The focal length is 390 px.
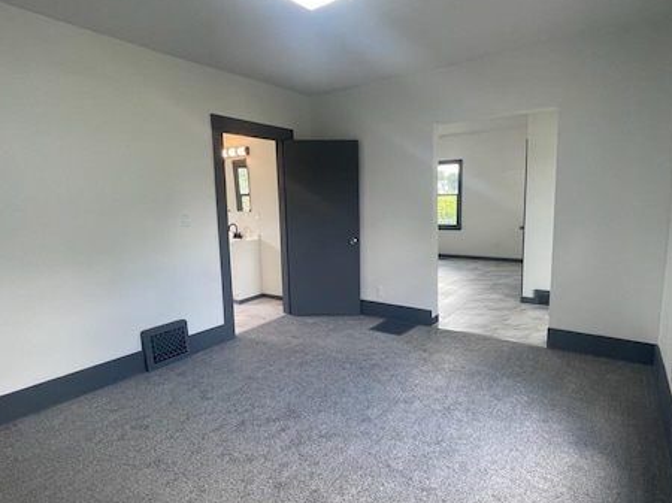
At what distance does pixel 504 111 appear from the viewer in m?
3.40

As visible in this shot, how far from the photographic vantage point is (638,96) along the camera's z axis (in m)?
2.74

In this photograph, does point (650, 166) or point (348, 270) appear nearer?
point (650, 166)

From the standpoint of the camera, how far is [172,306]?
3.57 meters

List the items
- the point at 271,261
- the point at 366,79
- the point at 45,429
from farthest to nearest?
the point at 271,261 → the point at 366,79 → the point at 45,429

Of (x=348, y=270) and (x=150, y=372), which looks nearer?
(x=150, y=372)

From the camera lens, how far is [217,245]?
3.90m

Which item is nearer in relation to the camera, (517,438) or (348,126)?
(517,438)

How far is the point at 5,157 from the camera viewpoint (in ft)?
8.63

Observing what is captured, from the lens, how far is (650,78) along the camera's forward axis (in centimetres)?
267

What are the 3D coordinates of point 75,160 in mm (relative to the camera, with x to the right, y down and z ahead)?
(-1801, -638, 2925)

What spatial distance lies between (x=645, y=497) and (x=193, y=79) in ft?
13.8

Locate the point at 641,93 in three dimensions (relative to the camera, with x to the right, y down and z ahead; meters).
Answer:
(2.28, -1.18, 2.72)

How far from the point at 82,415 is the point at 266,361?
1281 mm

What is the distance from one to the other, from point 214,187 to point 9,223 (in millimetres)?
1522

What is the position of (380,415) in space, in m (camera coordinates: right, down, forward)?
(0.29, 1.05, 2.48)

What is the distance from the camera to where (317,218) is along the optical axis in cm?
454

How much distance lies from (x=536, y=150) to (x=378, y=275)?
7.97 ft

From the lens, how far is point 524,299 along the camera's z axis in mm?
4877

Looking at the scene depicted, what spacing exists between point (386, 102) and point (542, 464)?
138 inches

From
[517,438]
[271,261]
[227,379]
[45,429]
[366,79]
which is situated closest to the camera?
[517,438]

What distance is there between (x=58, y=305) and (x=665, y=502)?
368cm

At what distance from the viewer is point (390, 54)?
10.9 ft
